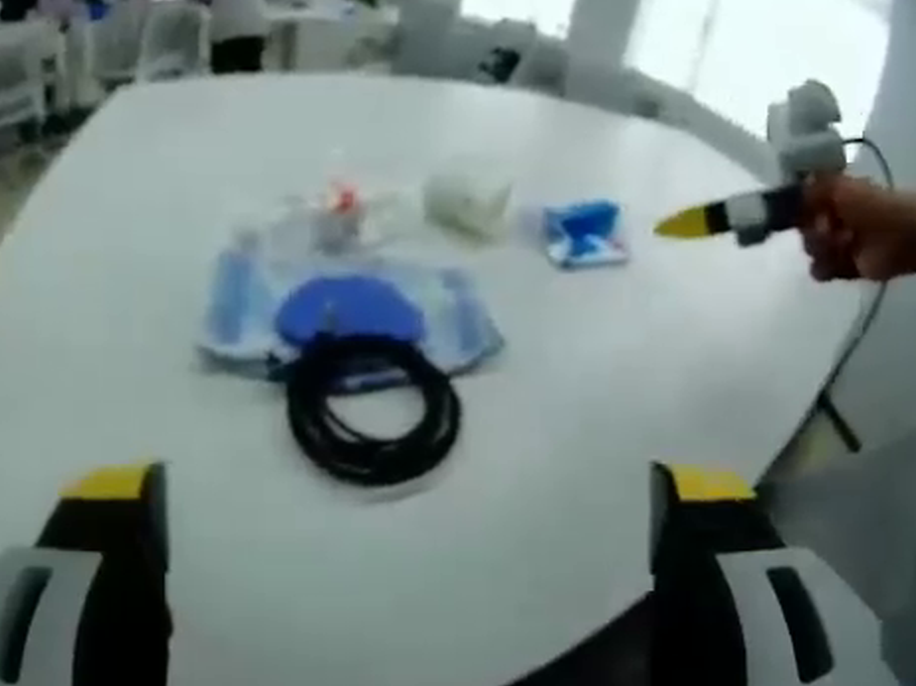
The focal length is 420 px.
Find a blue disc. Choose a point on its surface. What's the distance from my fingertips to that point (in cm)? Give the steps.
Where the fingertips would meet: pixel (394, 457), depth ≈ 12.4 cm
Blue disc: pixel (336, 304), depth ≈ 31.6 cm
Ahead = object depth - fingertip depth = 31.6 - 12.4 = 19.2 cm
Right of the fingertips ≈ -4.8 cm
Down from the fingertips ≈ -4.3 cm
Distance = √(ahead² + right² + down²) = √(19.2² + (-4.8)² + (-4.3)²) = 20.3 cm
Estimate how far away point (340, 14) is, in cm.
274.8
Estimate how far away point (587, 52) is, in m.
2.59
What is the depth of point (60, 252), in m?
0.32
